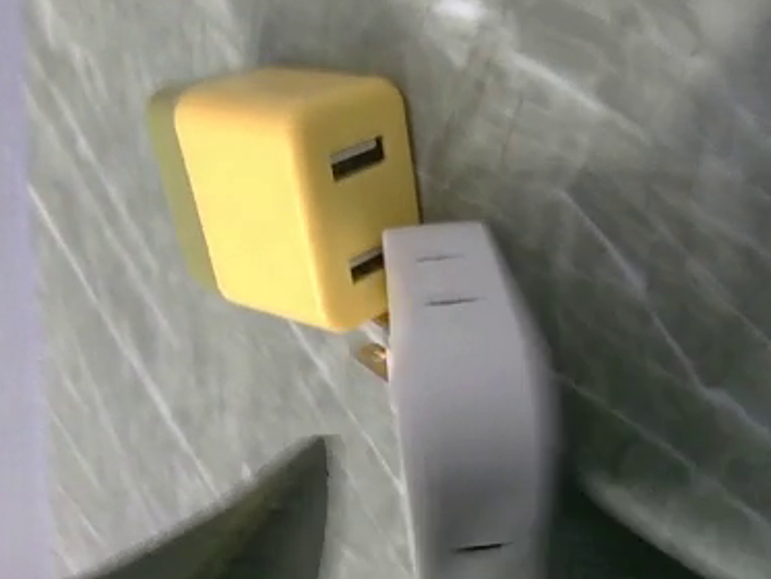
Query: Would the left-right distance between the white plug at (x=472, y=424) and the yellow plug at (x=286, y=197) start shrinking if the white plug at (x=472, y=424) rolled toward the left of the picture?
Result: yes
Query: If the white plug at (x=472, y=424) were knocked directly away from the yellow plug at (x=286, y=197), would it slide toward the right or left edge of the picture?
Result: right
